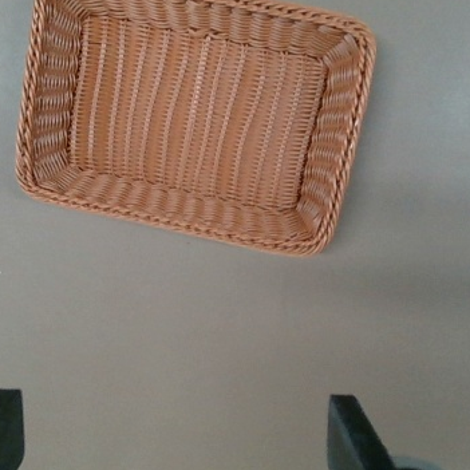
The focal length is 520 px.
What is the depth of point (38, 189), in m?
0.555
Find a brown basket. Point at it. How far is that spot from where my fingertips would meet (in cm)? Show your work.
Where the fingertips would meet: pixel (176, 423), depth ~ 16.4 cm
Brown basket: pixel (188, 107), depth ~ 58.3 cm
Forward = object depth - fingertip depth = 58.3 - 16.4 = 41.9 cm
Right of the fingertips ~ -1.3 cm
Down from the fingertips ~ -19.6 cm
Straight-line distance = sqrt(forward**2 + right**2 + down**2) = sqrt(41.9**2 + (-1.3)**2 + (-19.6)**2) = 46.3 cm
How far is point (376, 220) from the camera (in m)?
0.597
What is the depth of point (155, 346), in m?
0.642
